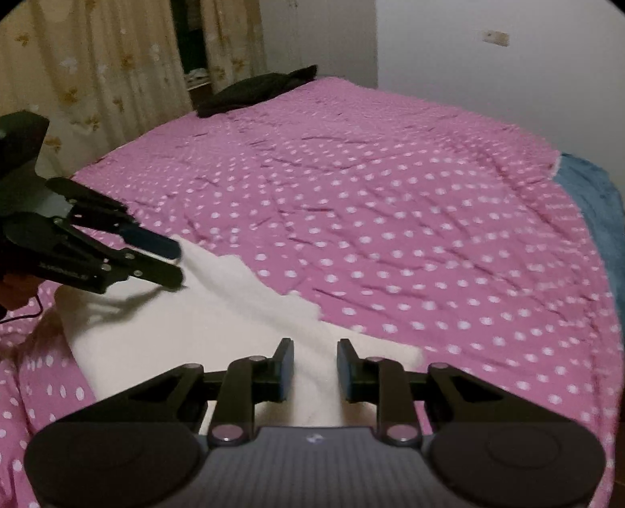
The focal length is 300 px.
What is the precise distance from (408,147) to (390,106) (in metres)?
0.634

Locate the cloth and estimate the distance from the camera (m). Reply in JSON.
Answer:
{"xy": [194, 317], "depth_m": 0.213}

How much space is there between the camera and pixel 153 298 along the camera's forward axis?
223 mm

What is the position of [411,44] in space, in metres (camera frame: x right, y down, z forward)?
(0.684, -1.486, 1.626)

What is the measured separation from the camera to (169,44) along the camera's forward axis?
1.472 metres

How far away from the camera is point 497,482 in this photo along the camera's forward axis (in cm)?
3.1

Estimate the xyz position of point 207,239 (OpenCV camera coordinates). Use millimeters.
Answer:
(-121, -17, 329)

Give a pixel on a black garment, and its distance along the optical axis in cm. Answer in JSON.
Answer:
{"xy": [255, 92], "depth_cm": 111.7}

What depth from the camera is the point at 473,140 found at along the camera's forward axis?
22.77 inches

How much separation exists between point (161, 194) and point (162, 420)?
1.416 ft

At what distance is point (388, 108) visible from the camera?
87.6 centimetres

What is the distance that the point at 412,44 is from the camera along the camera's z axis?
162.0 centimetres

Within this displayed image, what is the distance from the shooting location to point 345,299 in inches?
10.07

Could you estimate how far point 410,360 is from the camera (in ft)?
0.556

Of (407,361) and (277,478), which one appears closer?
(277,478)

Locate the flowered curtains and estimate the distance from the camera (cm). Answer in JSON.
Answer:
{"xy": [94, 76], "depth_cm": 121.1}

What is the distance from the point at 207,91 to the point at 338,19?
112.7 centimetres

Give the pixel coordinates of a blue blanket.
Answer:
(595, 220)

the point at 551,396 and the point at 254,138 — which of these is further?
the point at 254,138

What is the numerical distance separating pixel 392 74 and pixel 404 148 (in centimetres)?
197.0
